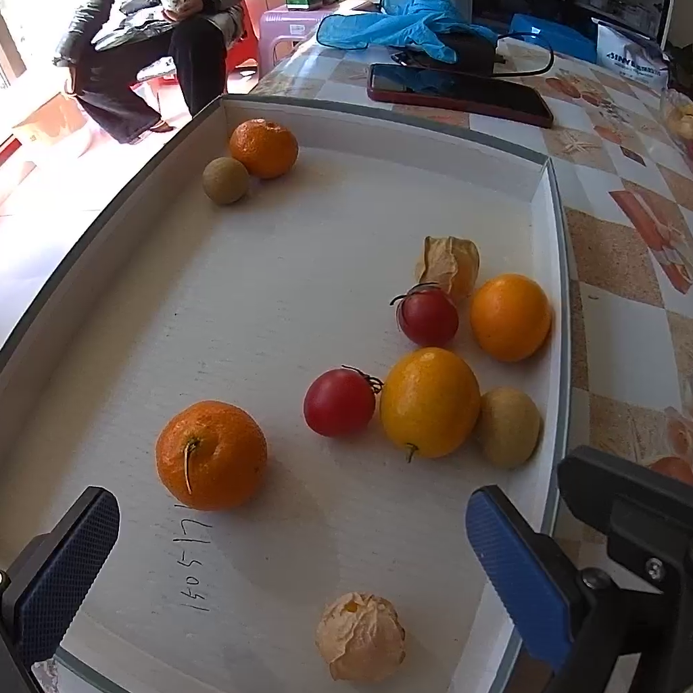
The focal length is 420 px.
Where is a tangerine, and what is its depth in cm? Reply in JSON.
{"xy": [212, 456], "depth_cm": 11.6}
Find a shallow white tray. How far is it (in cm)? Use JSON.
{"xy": [45, 344], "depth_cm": 16.2}
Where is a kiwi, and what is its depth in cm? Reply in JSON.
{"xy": [508, 426], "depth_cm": 12.3}
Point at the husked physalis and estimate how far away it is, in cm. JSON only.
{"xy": [447, 264], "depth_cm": 15.3}
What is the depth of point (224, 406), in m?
0.128
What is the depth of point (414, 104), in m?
0.272
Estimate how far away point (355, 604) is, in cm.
10.1
